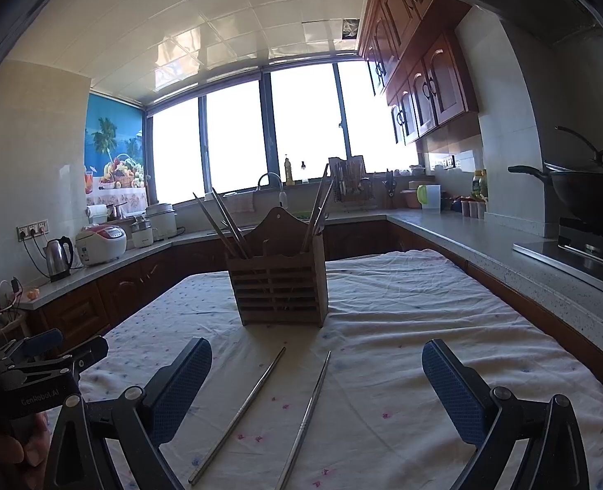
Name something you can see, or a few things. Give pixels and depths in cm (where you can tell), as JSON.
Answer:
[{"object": "stove", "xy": [591, 248]}, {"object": "slatted wooden utensil holder", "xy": [280, 286], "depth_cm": 37.7}]

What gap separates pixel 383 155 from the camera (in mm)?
2024

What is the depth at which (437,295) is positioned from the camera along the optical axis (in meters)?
0.407

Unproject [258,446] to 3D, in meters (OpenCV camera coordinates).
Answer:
(-0.040, 0.170, 0.164)

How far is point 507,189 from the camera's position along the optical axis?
65.5 cm

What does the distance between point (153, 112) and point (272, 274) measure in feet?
9.097

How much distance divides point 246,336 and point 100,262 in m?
1.299

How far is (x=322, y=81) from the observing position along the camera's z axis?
1980 mm

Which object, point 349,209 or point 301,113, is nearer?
point 349,209

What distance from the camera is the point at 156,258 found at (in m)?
1.430

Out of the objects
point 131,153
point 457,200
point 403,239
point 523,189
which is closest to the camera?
point 523,189

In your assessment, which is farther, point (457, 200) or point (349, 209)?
point (349, 209)

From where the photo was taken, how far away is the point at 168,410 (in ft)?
0.204

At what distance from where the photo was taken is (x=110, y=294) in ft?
3.263

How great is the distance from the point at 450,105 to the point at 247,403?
124.6 centimetres

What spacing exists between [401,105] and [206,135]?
175.1 centimetres

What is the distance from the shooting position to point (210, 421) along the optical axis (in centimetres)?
19.4

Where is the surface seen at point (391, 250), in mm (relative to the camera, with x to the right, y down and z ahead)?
(500, 29, 1353)
